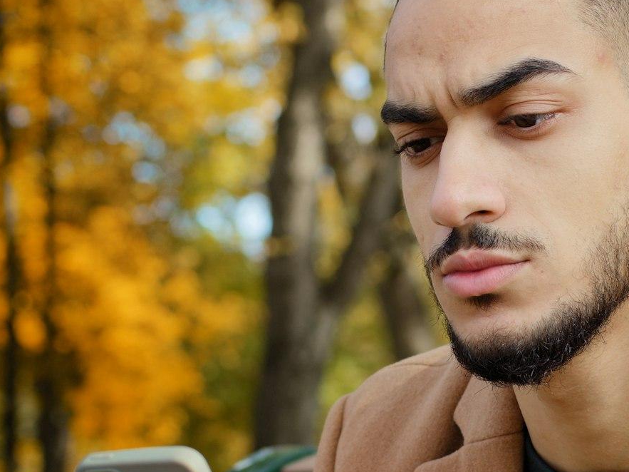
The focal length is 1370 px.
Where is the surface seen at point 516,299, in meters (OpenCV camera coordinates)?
(0.31, 0.10, 2.10)

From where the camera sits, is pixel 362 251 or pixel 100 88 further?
pixel 100 88

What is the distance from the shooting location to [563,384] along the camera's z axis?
2.23 m

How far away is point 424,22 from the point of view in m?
2.22

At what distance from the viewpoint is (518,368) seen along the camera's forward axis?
2.11 metres

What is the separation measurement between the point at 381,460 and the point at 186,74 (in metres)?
14.8

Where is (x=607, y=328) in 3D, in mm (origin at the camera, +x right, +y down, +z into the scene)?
(473, 149, 2187)

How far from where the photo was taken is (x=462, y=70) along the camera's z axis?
214 centimetres

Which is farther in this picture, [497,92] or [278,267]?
[278,267]

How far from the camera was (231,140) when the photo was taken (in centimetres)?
1924

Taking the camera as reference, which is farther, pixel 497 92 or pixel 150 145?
pixel 150 145

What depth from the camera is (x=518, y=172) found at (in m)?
2.11

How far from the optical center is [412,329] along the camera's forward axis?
50.2 feet

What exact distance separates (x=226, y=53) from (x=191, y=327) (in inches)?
350

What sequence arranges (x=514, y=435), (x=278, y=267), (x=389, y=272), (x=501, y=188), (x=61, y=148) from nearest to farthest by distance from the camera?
(x=501, y=188) < (x=514, y=435) < (x=278, y=267) < (x=389, y=272) < (x=61, y=148)

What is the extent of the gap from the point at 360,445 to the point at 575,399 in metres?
0.62

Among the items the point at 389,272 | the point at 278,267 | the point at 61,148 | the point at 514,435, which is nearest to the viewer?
the point at 514,435

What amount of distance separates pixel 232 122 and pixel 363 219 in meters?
7.03

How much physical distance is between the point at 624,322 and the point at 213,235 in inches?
1022

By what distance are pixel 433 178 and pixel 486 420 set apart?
0.54 m

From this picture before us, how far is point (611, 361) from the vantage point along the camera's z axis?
221cm

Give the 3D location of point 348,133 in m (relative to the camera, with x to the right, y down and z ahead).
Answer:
(0.39, -1.16, 15.64)

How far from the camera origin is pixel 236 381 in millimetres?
30488
